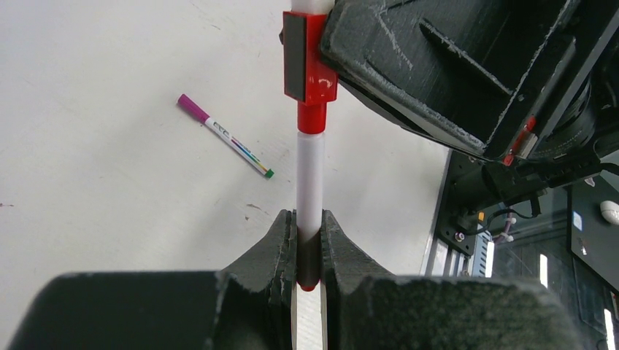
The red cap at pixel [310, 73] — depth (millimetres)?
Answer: 82 millimetres, roughly.
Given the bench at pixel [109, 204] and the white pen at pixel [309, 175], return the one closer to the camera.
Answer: The closer one is the white pen.
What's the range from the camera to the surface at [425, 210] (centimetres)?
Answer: I'd say 47 centimetres.
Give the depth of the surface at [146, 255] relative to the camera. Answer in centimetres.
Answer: Roughly 29 centimetres.
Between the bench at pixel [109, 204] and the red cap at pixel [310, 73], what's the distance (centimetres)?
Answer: The distance is about 29 centimetres.
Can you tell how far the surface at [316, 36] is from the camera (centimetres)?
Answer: About 8 centimetres.
